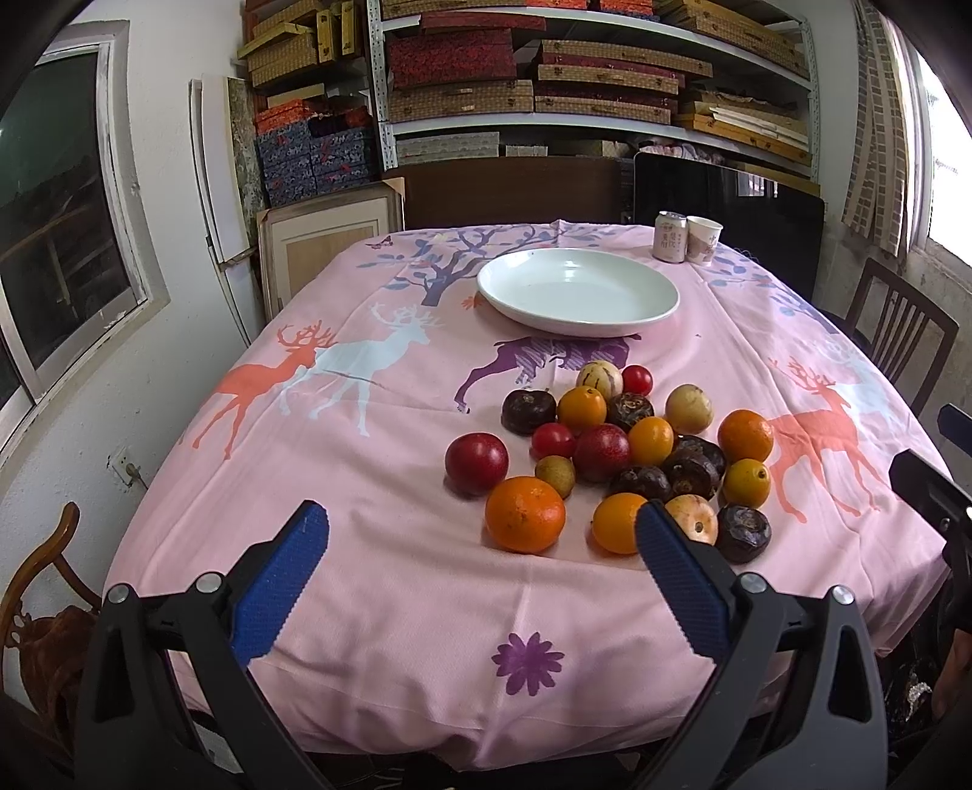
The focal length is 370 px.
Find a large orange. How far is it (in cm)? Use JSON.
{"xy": [524, 508], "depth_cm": 19.2}
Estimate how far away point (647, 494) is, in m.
0.200
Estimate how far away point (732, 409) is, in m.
0.288
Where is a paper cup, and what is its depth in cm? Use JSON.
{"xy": [703, 231], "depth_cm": 54.0}
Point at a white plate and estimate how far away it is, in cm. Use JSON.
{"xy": [562, 291], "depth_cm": 47.7}
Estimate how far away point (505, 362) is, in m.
0.362
